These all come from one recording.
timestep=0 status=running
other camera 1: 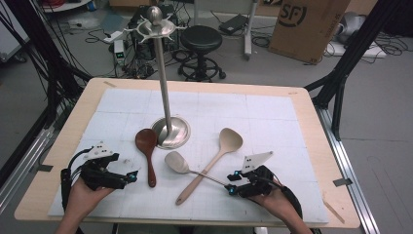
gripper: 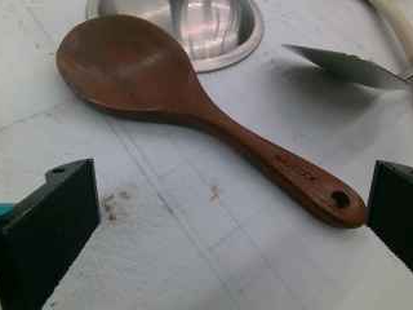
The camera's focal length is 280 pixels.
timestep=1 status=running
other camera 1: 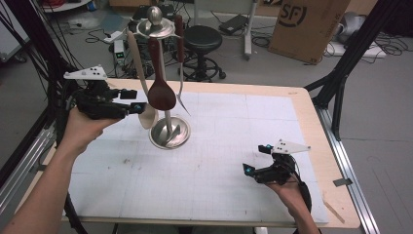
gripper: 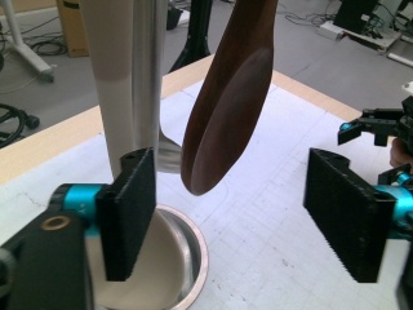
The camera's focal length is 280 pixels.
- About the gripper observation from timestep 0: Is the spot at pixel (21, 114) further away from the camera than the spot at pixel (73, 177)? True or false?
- True.
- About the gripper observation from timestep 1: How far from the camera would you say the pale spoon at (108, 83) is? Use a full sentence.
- Seen from the camera, the pale spoon at (108, 83) lies at a depth of 15.6 cm.
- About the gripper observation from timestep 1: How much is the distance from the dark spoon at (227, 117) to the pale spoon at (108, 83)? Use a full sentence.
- The actual distance between the dark spoon at (227, 117) and the pale spoon at (108, 83) is close to 7.1 cm.
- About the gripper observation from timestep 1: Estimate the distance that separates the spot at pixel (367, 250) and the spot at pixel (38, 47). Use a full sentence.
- A string stretched from the spot at pixel (367, 250) to the spot at pixel (38, 47) would measure 221.1 cm.
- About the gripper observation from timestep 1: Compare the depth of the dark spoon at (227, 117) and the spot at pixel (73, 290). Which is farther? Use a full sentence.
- When the dark spoon at (227, 117) and the spot at pixel (73, 290) are compared by camera distance, the farther is the dark spoon at (227, 117).
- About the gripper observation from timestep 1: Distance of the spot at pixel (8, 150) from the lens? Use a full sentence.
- The spot at pixel (8, 150) sits 42.4 cm from the camera.
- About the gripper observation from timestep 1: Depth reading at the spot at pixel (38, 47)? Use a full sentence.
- The camera sees the spot at pixel (38, 47) at a depth of 181.9 cm.
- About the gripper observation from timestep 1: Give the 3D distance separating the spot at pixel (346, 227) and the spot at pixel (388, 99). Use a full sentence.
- The actual distance between the spot at pixel (346, 227) and the spot at pixel (388, 99) is close to 239.3 cm.
